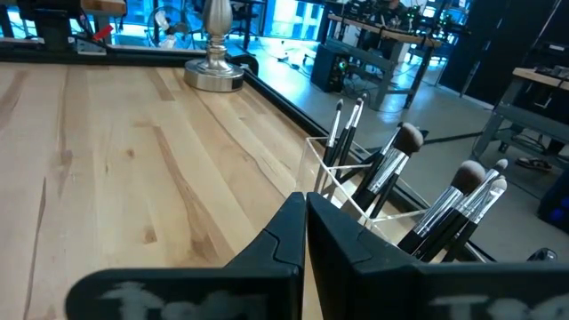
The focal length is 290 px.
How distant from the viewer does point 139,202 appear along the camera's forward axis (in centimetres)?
29.1

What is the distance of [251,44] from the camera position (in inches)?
198.08

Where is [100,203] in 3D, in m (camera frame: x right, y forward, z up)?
(-0.177, 0.279, -0.045)

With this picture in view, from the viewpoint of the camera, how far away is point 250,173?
0.367 metres

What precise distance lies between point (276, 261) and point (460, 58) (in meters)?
5.342

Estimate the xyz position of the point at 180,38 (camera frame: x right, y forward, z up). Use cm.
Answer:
(-128.4, 363.0, 149.8)

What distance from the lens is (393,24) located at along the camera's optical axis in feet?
10.946

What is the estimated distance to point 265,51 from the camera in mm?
4845

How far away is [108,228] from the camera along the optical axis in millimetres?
256

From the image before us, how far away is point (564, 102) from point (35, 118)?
2914 millimetres

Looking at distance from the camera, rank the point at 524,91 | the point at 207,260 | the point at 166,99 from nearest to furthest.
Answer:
the point at 207,260 → the point at 166,99 → the point at 524,91

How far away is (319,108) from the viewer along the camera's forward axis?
303.3cm

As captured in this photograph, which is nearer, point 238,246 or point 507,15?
point 238,246

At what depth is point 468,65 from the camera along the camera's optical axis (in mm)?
4306

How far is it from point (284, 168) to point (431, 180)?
2.084 m

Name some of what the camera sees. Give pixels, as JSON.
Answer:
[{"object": "clear holder", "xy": [313, 164]}]

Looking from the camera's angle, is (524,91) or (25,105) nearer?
(25,105)

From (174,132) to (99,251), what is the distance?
0.220m
